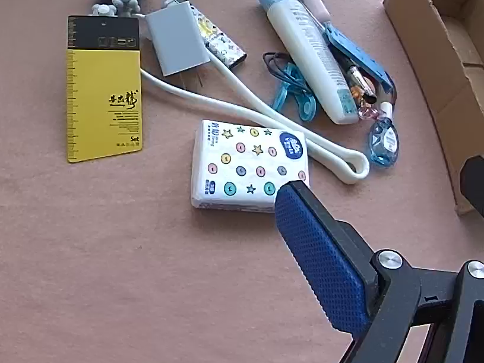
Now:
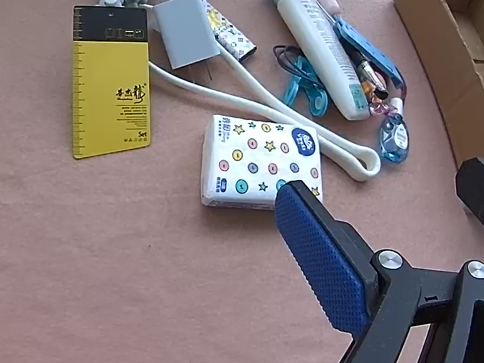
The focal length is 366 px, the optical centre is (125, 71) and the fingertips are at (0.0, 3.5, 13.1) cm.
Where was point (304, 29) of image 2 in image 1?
[294, 36]
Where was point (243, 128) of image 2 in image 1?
[232, 132]
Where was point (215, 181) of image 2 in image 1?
[204, 184]
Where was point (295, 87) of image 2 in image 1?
[284, 93]
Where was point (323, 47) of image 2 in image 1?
[312, 53]
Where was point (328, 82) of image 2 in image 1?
[317, 88]
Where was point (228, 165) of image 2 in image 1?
[216, 168]
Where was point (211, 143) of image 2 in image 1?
[201, 147]
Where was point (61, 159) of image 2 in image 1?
[55, 163]
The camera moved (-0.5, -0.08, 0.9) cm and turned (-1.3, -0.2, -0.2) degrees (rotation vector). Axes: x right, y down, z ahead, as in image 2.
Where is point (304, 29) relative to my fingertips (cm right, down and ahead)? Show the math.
Match in image 1: (294, 36)
Lens distortion: too large to triangulate
Estimated depth ~ 25.9 cm
Right of the camera ~ 14.0 cm
Down from the camera ~ -3.3 cm
From the fingertips = (right, down, depth) - fingertips = (14.0, -3.3, 25.9) - (0.0, 3.5, 13.1) = (14.0, -6.8, 12.8) cm
Would closing now pinch that exact spot? no
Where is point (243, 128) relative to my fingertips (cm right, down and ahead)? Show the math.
Match in image 1: (232, 132)
Lens distortion: too large to triangulate
Estimated depth ~ 21.5 cm
Right of the camera ~ 7.3 cm
Down from the camera ~ 3.5 cm
From the fingertips = (right, down, depth) - fingertips = (7.3, 3.5, 21.5) - (0.0, 3.5, 13.1) = (7.3, 0.0, 8.4) cm
Would closing now pinch that exact spot? no
